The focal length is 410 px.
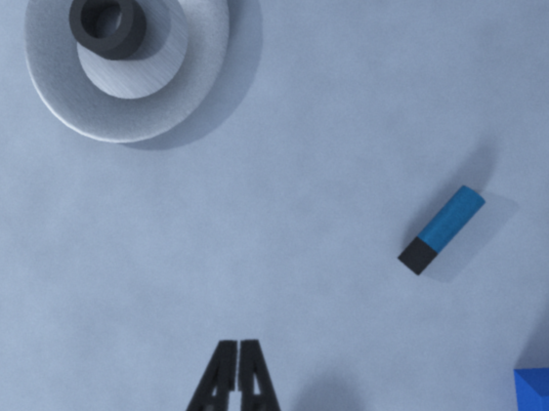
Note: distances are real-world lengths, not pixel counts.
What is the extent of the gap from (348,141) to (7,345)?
0.322 m

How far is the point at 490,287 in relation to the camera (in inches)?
10.87

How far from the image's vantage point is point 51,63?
31.8 cm

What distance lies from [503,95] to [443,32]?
59 millimetres

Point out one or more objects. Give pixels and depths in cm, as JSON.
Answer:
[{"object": "plate", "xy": [137, 79], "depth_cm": 31.5}, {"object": "battery", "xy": [442, 229], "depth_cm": 26.4}]

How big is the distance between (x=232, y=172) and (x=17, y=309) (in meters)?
0.215

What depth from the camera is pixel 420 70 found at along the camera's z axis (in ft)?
0.928

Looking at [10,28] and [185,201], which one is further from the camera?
[10,28]

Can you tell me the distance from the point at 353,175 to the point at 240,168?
0.082 metres

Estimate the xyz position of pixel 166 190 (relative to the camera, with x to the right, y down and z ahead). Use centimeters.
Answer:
(-8.3, -1.1, 31.6)

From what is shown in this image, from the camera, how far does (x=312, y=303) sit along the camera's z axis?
29.7 cm

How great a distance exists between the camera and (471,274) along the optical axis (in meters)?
0.278

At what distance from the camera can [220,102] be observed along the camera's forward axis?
30.8 cm

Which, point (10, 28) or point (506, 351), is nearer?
point (506, 351)

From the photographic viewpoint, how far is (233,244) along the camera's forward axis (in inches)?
12.09

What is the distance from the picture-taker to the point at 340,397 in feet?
0.966

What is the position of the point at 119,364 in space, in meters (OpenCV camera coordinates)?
(-0.123, 0.126, 0.324)
